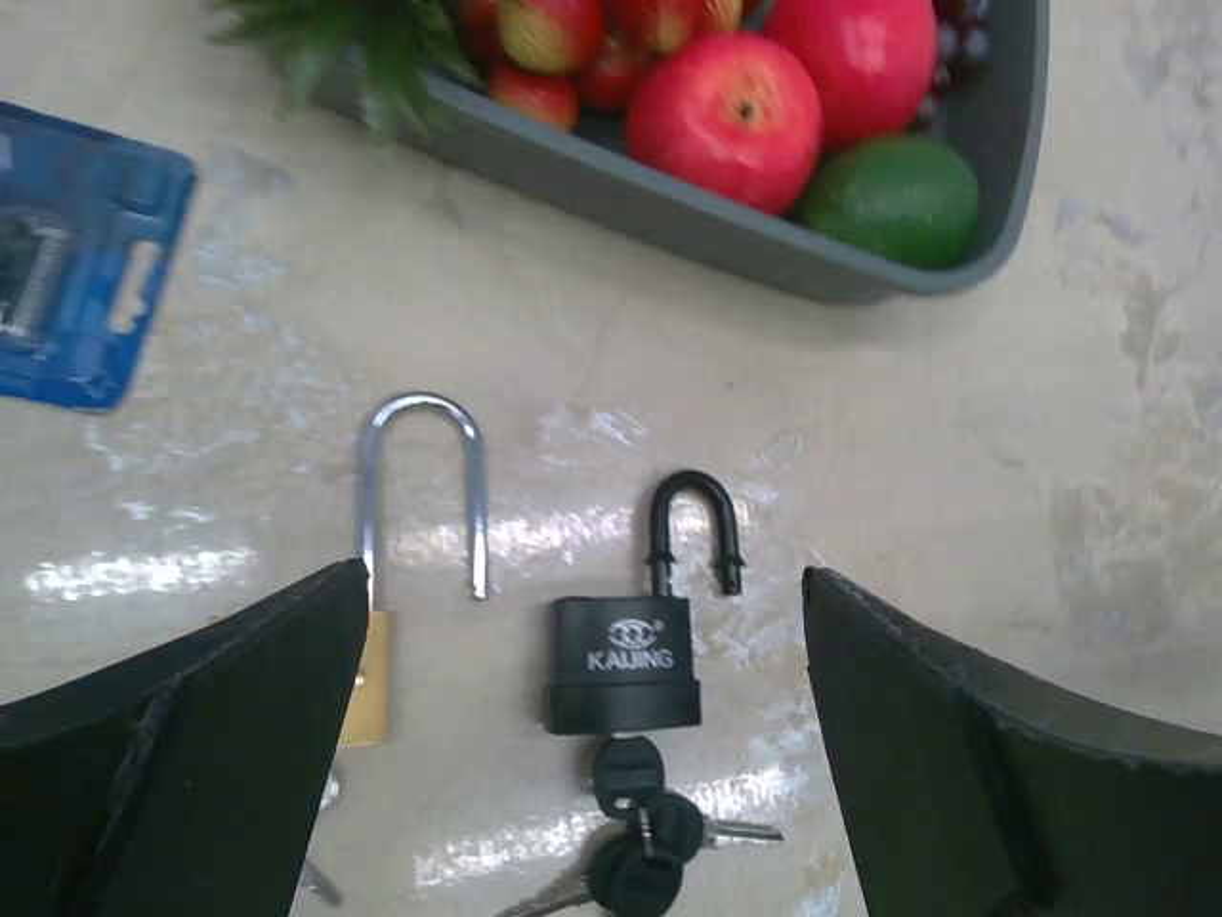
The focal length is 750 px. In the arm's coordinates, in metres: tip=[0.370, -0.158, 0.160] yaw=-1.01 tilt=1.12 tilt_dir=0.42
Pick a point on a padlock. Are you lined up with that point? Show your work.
Padlock: at (621, 650)
Going straight down, the gripper lands at: (489, 622)
Offset right in the image ≈ 0.044 m
Offset up in the image ≈ -0.010 m
Image right, in the arm's axes = (cos(yaw), sin(yaw)) = (cos(-1.01), sin(-1.01)) = (0.532, -0.847)
Image up, in the arm's axes = (-sin(yaw), cos(yaw)) = (0.847, 0.532)
Move = offset right · image right + offset up · image up = 0.044 · (0.532, -0.847) + (-0.010) · (0.847, 0.532) = (0.015, -0.043) m
Goal = tip + move = (0.370, -0.158) + (0.015, -0.043) = (0.385, -0.201) m
Length of the move = √(0.015² + (-0.043)²) = 0.046 m
Lined up (within 0.02 m)? 0.046 ≥ 0.02, so no
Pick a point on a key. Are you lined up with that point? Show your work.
Key: at (631, 772)
Going straight down, the gripper lands at: (489, 622)
Offset right in the image ≈ 0.051 m
Offset up in the image ≈ -0.053 m
Image right, in the arm's axes = (cos(yaw), sin(yaw)) = (cos(-1.01), sin(-1.01)) = (0.532, -0.847)
Image up, in the arm's axes = (-sin(yaw), cos(yaw)) = (0.847, 0.532)
Move = offset right · image right + offset up · image up = 0.051 · (0.532, -0.847) + (-0.053) · (0.847, 0.532) = (-0.018, -0.071) m
Goal = tip + move = (0.370, -0.158) + (-0.018, -0.071) = (0.352, -0.229) m
Length of the move = √((-0.018)² + (-0.071)²) = 0.073 m
Lined up (within 0.02 m)? 0.073 ≥ 0.02, so no
